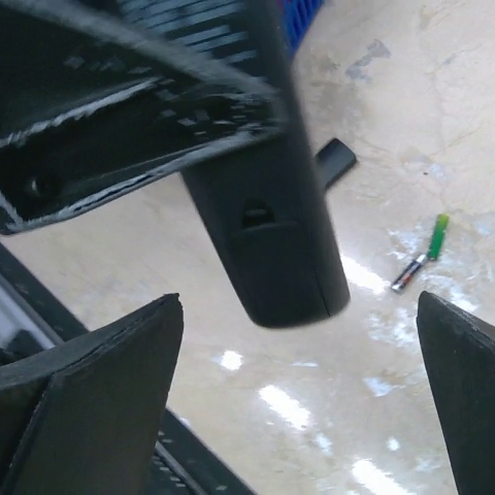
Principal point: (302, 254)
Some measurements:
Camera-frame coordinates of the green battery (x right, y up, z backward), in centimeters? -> (12.8, 2.9, -37.1)
